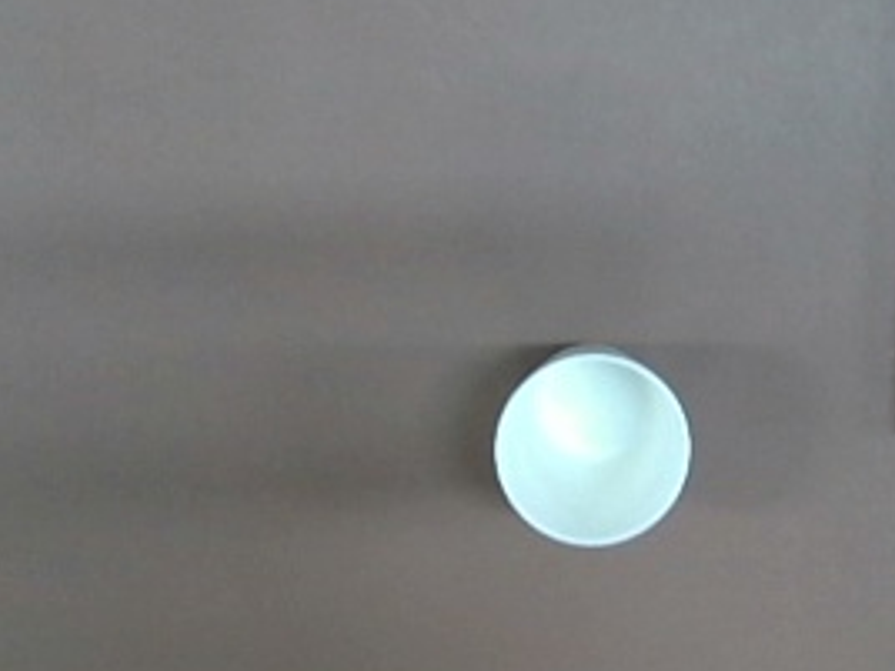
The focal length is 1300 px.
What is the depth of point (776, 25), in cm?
54.9
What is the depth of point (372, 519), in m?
0.600
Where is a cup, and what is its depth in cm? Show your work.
Location: (596, 445)
Edges: (540, 528), (646, 369)
Apparent span = sqrt((646 - 540)^2 + (528 - 369)^2) = 191 px
Actual span: about 7.9 cm
Depth = focal length * actual span / apparent span = 1300 * 7.9 / 191 = 53.8 cm
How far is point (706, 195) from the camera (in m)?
0.565
